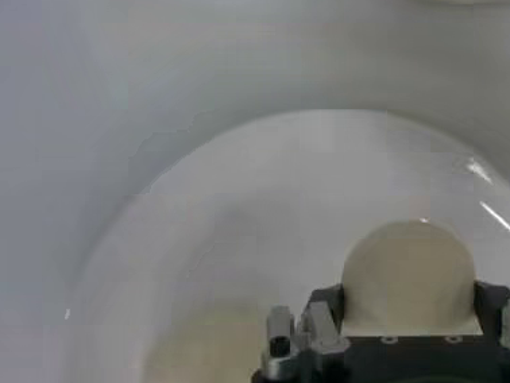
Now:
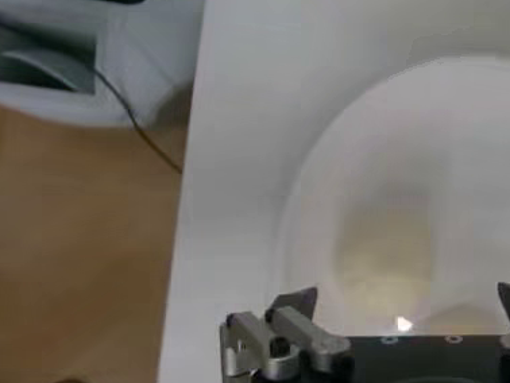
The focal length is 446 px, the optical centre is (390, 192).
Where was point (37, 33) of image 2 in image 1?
out of view
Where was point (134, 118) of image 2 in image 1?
hidden
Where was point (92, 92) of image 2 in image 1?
out of view
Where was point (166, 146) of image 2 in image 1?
hidden
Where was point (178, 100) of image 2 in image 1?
hidden
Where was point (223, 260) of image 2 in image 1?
out of view
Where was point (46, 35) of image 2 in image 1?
out of view
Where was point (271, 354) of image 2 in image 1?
on the gripper
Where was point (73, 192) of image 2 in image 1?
out of view
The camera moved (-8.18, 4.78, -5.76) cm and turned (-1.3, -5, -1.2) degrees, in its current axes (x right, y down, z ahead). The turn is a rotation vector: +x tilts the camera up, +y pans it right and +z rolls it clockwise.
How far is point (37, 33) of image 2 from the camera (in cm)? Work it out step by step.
Same point in image 1: out of view, so can't triangulate
Estimated depth ≈ 77.7 cm
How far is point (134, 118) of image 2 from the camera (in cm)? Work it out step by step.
Same point in image 1: hidden, so can't triangulate
Estimated depth ≈ 82.2 cm
